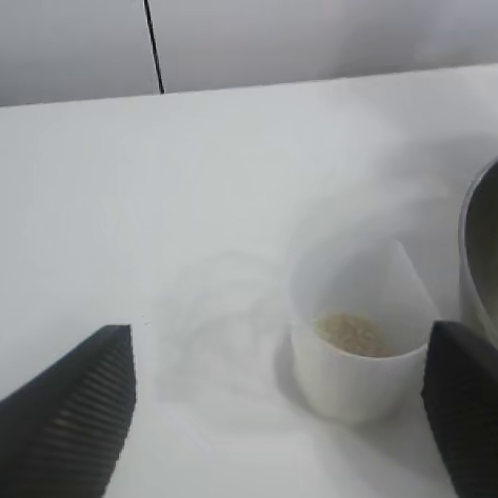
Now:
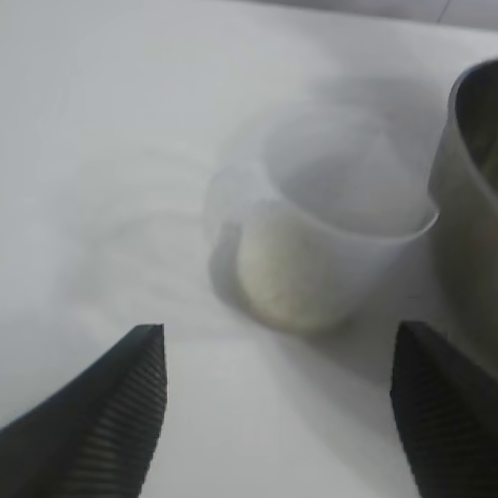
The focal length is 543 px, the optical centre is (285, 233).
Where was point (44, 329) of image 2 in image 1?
[145, 424]
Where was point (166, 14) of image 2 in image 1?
[248, 122]
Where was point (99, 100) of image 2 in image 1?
[191, 215]
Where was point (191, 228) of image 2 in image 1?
[260, 328]
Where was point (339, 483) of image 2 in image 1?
out of view
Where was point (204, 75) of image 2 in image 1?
[278, 177]
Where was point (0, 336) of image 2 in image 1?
hidden
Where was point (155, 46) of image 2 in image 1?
[237, 156]
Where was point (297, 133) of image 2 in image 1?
[359, 223]
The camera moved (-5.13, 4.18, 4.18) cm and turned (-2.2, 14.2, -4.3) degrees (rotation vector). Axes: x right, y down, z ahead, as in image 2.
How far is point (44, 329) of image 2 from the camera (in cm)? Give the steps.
Match in image 1: (145, 424)
Lens distortion: small
Corrected for the turn = (145, 424) rotated by (2.2, -14.2, 4.3) degrees = (-24, 402)
Parallax in y = 402 − 329 = 73 px
Pixels from centre = 402 − 233 = 169 px
Depth = (focal length × move down − pixels from centre × move ahead) ÷ parallax = (543 × 4.18 − 169 × 4.18) ÷ 73 = (2269.74 − 706.42) ÷ 73 = 1563.32 ÷ 73 = 21.4 cm
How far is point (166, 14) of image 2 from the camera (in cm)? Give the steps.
Match in image 1: (248, 122)
Lens distortion: small
Corrected for the turn = (248, 122) rotated by (2.2, -14.2, 4.3) degrees = (117, 86)
Parallax in y = 86 − 14 = 72 px
Pixels from centre = 86 − 233 = -147 px
Depth = (focal length × move down − pixels from centre × move ahead) ÷ parallax = (543 × 4.18 − (-147) × 4.18) ÷ 72 = (2269.74 − (-614.46)) ÷ 72 = 2884.2 ÷ 72 = 40.1 cm
